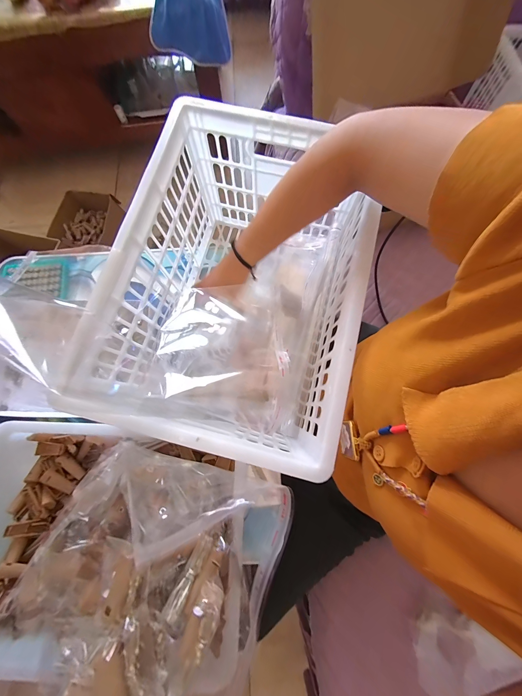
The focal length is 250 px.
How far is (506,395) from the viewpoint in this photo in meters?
0.15

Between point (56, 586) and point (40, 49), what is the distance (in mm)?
1561

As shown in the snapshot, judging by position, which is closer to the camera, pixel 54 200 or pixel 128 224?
pixel 128 224

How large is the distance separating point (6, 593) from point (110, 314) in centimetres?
41.9

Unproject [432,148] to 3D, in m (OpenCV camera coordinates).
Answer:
(0.141, -0.164, 0.205)

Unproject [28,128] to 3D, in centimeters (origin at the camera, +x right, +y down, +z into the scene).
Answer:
(-102.6, -96.7, 109.6)

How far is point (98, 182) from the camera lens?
4.279 feet

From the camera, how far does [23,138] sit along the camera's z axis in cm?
112.4

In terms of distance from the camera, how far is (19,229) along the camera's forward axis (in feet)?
4.17

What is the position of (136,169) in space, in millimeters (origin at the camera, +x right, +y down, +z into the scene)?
(-642, -925, 1284)

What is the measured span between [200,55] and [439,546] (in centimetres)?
142.3

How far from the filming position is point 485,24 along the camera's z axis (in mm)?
743

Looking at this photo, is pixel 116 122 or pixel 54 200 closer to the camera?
pixel 116 122

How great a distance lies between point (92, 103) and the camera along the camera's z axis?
1040 millimetres

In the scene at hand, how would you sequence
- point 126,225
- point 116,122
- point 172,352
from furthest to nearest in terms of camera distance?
point 116,122 → point 172,352 → point 126,225

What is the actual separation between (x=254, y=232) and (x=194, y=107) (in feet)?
0.61

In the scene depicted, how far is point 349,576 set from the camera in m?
0.48

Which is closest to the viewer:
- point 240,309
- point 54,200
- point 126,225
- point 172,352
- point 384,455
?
point 384,455

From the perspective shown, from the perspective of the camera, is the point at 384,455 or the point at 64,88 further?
the point at 64,88

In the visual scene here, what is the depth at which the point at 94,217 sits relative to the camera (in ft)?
3.76

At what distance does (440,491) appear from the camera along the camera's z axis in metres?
0.19

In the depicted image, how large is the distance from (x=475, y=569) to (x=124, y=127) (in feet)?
5.51

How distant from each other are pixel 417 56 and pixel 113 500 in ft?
4.78
